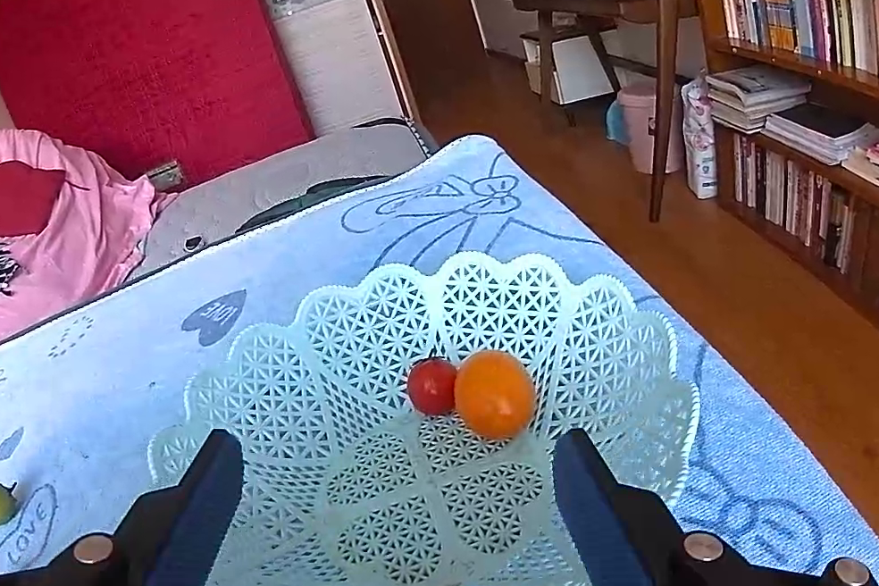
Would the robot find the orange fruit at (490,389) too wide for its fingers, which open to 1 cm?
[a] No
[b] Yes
b
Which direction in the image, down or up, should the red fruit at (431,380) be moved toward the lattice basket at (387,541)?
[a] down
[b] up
a
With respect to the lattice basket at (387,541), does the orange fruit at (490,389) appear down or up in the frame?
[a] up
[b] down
a
